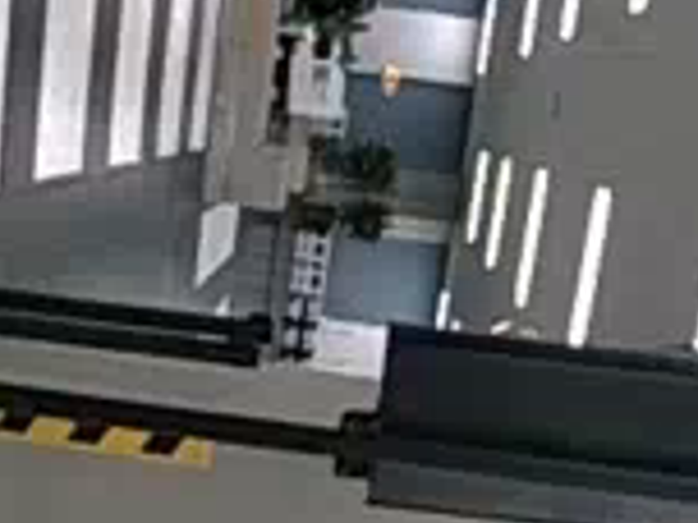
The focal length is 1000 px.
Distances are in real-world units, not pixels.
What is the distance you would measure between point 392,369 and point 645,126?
459.3 cm

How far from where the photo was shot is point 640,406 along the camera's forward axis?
1.718 meters

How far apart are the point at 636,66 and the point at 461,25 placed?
5808mm

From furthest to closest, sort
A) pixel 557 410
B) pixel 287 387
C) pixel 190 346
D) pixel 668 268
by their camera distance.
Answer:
pixel 668 268
pixel 287 387
pixel 190 346
pixel 557 410

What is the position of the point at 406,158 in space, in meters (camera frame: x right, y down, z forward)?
(0.672, -1.225, 12.041)

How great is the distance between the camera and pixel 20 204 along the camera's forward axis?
3.118 metres

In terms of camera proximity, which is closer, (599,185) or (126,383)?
(126,383)

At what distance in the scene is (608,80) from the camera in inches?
277.28

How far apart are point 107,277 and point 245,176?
265.3 cm

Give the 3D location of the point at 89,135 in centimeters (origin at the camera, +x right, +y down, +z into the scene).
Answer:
(-99.3, -48.0, 378.6)

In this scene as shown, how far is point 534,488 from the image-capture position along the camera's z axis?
68.11 inches

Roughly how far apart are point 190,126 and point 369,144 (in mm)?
6398

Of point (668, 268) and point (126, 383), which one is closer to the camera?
point (126, 383)

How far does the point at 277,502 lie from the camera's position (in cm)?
243.8

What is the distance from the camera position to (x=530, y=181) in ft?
29.218

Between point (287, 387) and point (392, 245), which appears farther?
point (392, 245)

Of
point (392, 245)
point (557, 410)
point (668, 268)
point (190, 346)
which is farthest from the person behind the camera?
point (392, 245)

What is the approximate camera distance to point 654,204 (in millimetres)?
5496

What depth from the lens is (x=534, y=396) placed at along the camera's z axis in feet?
5.608

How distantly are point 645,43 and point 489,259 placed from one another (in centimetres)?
416.5

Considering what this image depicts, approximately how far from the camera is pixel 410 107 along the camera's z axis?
473.90 inches

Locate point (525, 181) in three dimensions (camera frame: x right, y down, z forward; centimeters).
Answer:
(161.7, -73.0, 928.9)

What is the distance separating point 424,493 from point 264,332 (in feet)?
2.731
